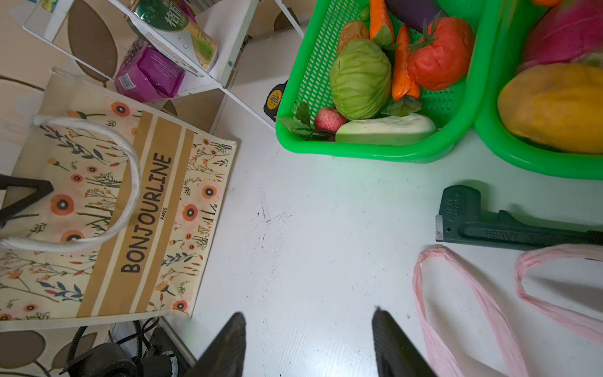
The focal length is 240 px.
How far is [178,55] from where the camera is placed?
0.345 meters

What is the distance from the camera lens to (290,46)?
0.596m

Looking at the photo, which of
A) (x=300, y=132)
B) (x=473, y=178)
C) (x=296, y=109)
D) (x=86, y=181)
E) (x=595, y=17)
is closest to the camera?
(x=595, y=17)

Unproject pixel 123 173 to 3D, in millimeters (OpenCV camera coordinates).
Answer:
(-319, -25, 448)

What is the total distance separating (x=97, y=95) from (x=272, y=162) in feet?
1.052

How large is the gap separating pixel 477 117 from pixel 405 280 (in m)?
0.183

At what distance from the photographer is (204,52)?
15.28 inches

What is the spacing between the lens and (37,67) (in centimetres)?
49.4

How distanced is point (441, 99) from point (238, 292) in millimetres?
433

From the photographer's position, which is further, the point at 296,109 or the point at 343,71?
the point at 296,109

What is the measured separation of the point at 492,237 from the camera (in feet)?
0.788

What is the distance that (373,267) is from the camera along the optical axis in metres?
0.313

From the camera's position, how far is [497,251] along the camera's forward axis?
0.798ft

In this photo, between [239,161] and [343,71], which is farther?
[239,161]

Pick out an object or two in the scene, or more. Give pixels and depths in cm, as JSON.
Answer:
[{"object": "dark green pipe wrench", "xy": [499, 232], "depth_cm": 23.7}, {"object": "mango", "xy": [569, 107], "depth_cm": 15.7}]

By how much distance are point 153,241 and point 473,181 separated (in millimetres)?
544

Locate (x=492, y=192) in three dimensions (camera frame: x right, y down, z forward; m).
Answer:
(0.211, 0.004, 0.260)

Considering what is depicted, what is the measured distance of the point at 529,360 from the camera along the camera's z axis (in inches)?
8.19
